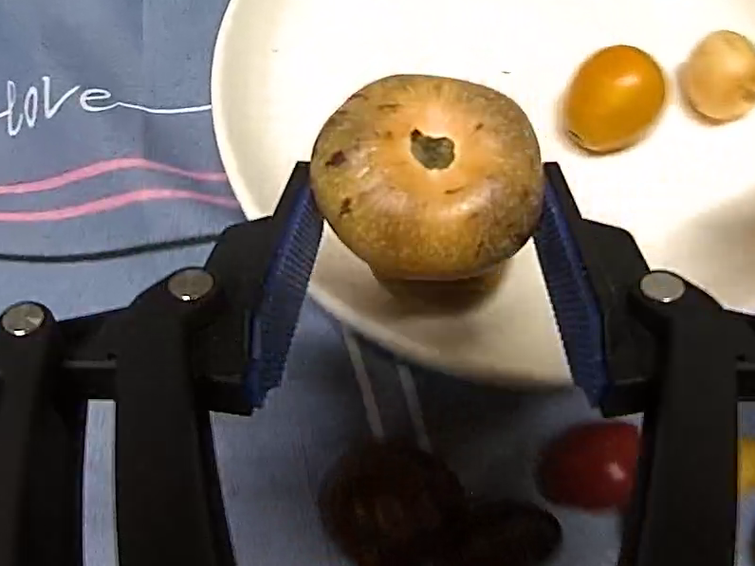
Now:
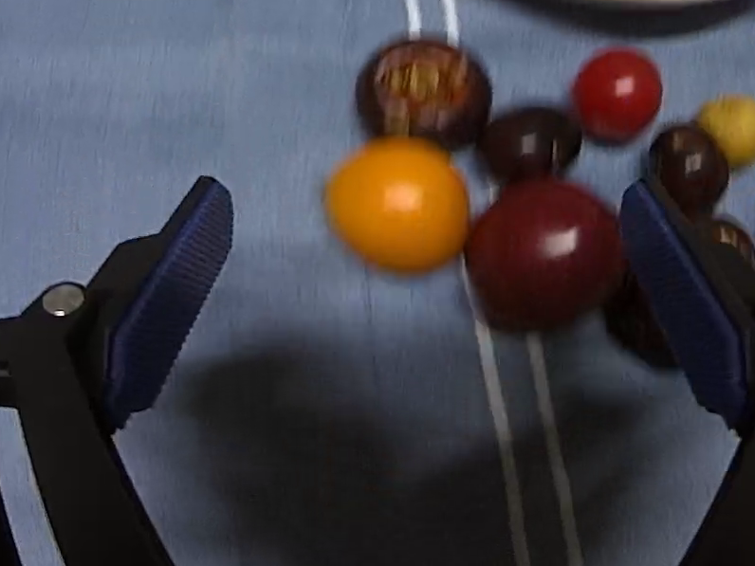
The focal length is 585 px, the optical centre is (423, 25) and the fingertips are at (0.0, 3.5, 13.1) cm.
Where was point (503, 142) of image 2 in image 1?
[479, 560]
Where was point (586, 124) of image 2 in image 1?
[568, 509]
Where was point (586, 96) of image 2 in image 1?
[569, 480]
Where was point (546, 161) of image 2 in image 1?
out of view
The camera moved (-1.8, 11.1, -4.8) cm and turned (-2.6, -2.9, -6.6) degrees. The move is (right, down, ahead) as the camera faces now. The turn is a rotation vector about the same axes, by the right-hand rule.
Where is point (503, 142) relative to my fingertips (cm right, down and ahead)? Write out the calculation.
Match in image 1: (479, 560)
Lens distortion: too large to triangulate
Depth by eye ≈ 16.2 cm
Right of the camera = (x − centre x) × depth ÷ focal length = (503 − 423) × 16.2 ÷ 585 = 2.2 cm
Down from the camera = (y − centre y) × depth ÷ focal length = (142 − 25) × 16.2 ÷ 585 = 3.2 cm
Offset = (right, down, depth) − fingertips = (2.2, 3.2, 16.2) − (0.0, 3.5, 13.1) = (2.2, -0.3, 3.1) cm
Would closing now pinch that exact spot? no
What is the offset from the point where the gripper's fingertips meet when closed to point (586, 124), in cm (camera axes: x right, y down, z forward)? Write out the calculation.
Match in image 1: (568, 509)
Lens distortion: too large to triangulate
Depth by eye ≈ 18.1 cm
Right of the camera ≈ 5.2 cm
Down from the camera ≈ 3.2 cm
Offset = (right, down, depth) − fingertips = (5.2, 3.2, 18.1) − (0.0, 3.5, 13.1) = (5.2, -0.3, 5.0) cm
Would closing now pinch that exact spot? no
